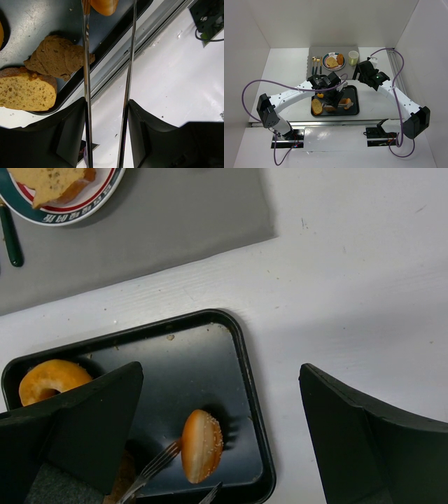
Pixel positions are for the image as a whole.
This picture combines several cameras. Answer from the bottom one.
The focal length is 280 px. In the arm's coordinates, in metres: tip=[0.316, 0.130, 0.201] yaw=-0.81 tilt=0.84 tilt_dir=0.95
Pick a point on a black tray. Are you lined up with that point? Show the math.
Black tray: at (241, 350)
Going straight down, the gripper lands at: (258, 343)
Offset right in the picture: about -0.017 m
Offset up in the picture: about -0.007 m
Picture right, in the arm's axes = (cos(yaw), sin(yaw)) = (cos(-0.81), sin(-0.81)) = (0.689, -0.724)
Picture up, in the arm's axes = (-sin(yaw), cos(yaw)) = (0.724, 0.689)
Move = offset right * picture right + offset up * picture up = -0.017 * (0.689, -0.724) + (-0.007) * (0.724, 0.689) = (-0.017, 0.007) m
Goal = tip + move = (0.316, 0.130) + (-0.017, 0.007) = (0.299, 0.137) m
Length of the move = sqrt((-0.017)^2 + 0.007^2) = 0.018 m
Lined up (within 0.02 m)? 0.018 < 0.02, so yes
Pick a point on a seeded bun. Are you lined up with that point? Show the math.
Seeded bun: at (201, 445)
Going straight down, the gripper lands at: (258, 343)
Offset right in the picture: about -0.057 m
Offset up in the picture: about -0.112 m
Picture right, in the arm's axes = (cos(yaw), sin(yaw)) = (cos(-0.81), sin(-0.81)) = (0.689, -0.724)
Picture up, in the arm's axes = (-sin(yaw), cos(yaw)) = (0.724, 0.689)
Move = offset right * picture right + offset up * picture up = -0.057 * (0.689, -0.724) + (-0.112) * (0.724, 0.689) = (-0.120, -0.036) m
Goal = tip + move = (0.316, 0.130) + (-0.120, -0.036) = (0.196, 0.094) m
Length of the move = sqrt((-0.120)^2 + (-0.036)^2) = 0.125 m
Lined up (within 0.02 m)? 0.125 >= 0.02, so no
